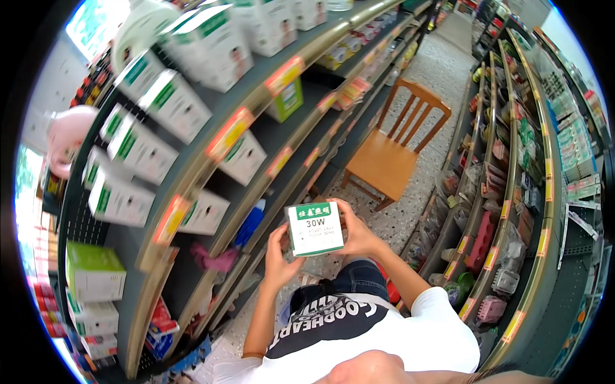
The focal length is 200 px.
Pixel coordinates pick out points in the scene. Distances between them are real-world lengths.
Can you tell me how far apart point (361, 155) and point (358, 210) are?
1.722 ft

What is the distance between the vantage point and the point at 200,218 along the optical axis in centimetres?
39.8

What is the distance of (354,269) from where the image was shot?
2.219 ft

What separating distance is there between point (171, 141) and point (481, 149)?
1.81 meters

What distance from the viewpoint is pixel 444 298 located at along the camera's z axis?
25.3 cm

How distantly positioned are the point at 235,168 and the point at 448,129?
6.943 ft

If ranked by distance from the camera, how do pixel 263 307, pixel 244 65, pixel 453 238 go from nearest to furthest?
pixel 244 65, pixel 263 307, pixel 453 238

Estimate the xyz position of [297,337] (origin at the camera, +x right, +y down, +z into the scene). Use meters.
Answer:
(-0.033, 0.238, 0.265)

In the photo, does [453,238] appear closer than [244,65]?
No

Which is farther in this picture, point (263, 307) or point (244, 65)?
point (263, 307)

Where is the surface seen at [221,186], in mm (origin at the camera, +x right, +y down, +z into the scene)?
(-267, -24, 505)

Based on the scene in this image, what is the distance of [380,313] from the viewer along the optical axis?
25.7cm

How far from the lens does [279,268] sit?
1.289ft

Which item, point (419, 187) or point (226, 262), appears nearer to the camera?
point (226, 262)

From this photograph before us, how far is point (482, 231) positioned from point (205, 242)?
1.19 metres

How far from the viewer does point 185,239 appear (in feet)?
1.68

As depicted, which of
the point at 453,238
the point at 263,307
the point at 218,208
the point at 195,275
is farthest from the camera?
the point at 453,238

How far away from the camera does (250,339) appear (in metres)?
0.36

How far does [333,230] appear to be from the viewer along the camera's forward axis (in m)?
0.40

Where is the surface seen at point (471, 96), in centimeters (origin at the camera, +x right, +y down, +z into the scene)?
(189.5, -120.9, 161.8)

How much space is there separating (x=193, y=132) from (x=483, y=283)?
3.151ft

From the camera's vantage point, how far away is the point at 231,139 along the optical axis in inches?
11.64

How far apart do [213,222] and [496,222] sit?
3.963 ft
